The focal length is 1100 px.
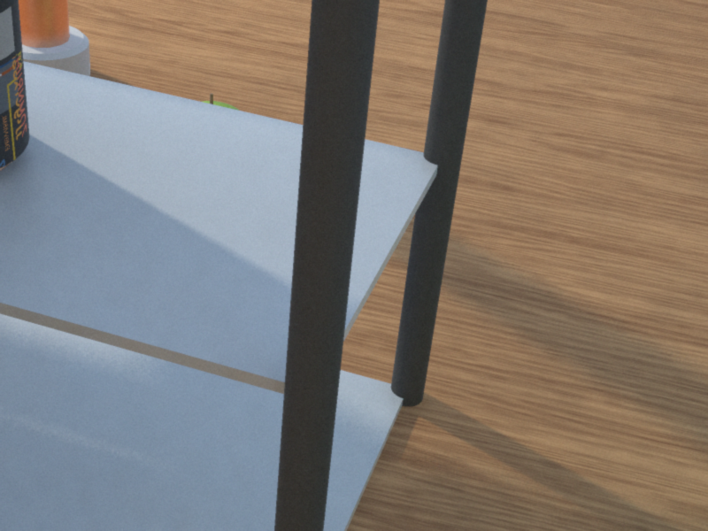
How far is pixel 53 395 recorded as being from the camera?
59.0 centimetres

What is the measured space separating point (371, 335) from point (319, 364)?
0.301 metres

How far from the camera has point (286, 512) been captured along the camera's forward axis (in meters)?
0.408

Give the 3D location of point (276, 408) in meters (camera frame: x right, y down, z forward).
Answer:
(-0.042, 0.077, 0.597)

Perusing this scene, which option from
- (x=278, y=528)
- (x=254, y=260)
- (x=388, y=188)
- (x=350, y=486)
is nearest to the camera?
(x=278, y=528)

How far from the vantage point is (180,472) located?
0.551m

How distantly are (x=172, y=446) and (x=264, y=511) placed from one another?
0.212 feet

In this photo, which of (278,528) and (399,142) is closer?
(278,528)

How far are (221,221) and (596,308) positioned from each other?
0.325 meters

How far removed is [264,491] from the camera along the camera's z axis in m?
0.545

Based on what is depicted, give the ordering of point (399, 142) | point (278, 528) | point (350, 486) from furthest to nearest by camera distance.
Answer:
point (399, 142) > point (350, 486) > point (278, 528)

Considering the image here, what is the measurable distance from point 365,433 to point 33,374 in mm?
184

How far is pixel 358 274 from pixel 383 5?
0.739 meters

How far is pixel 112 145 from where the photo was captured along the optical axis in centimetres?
51.9

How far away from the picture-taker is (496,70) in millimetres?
1021

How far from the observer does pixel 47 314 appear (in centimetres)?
40.8

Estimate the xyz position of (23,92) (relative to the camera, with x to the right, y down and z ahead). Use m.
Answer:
(-0.145, -0.076, 0.486)

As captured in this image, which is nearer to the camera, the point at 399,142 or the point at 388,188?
the point at 388,188

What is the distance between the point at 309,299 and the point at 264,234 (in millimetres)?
118

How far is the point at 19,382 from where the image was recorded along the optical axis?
0.596m

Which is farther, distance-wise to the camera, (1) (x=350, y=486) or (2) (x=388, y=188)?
(1) (x=350, y=486)

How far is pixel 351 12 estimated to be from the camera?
0.983ft

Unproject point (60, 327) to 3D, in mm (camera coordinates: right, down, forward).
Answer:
(-108, 23, 408)
